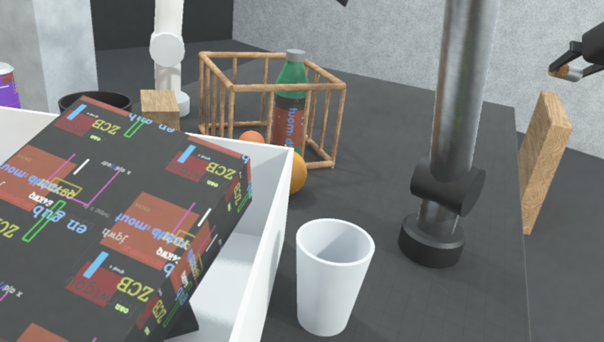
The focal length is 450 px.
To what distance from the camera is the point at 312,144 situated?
0.78 m

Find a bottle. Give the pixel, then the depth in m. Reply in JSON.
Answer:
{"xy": [290, 103], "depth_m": 0.706}

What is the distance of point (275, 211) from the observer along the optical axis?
1.201 ft

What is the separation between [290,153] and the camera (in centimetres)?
47.0

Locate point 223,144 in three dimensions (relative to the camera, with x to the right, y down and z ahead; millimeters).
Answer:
(-85, -28, 485)

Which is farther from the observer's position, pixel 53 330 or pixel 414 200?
pixel 414 200

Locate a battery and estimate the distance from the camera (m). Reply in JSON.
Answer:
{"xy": [568, 73], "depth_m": 0.758}

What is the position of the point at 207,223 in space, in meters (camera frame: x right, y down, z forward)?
(-0.068, 0.038, 0.325)

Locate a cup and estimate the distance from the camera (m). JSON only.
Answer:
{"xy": [328, 280], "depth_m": 0.372}

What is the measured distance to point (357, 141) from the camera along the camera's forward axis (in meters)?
0.84

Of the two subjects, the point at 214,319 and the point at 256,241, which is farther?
the point at 256,241

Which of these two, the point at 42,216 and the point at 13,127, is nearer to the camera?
the point at 42,216

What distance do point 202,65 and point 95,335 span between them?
1.827 ft

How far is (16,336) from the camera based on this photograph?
26.2 centimetres

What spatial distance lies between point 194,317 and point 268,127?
312mm

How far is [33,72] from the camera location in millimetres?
1712

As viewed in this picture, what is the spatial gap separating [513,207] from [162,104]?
561mm

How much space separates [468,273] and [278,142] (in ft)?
1.18

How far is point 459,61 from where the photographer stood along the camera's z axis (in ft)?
1.27

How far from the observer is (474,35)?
370 mm
